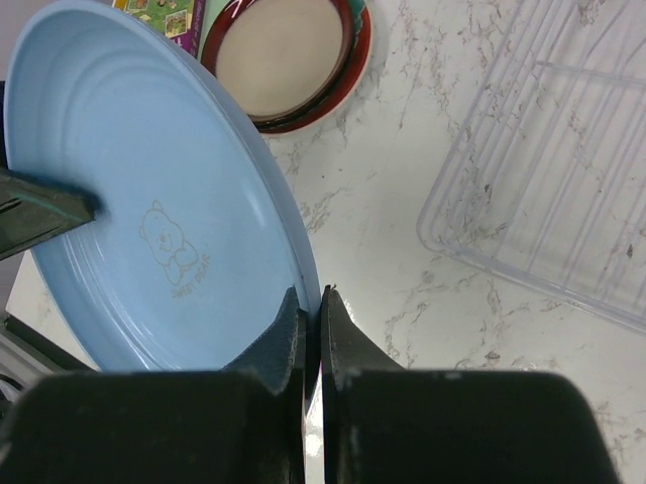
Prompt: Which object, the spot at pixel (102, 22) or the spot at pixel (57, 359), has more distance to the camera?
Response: The spot at pixel (57, 359)

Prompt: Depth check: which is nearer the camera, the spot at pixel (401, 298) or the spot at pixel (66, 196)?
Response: The spot at pixel (66, 196)

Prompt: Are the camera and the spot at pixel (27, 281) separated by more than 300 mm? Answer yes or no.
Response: Yes

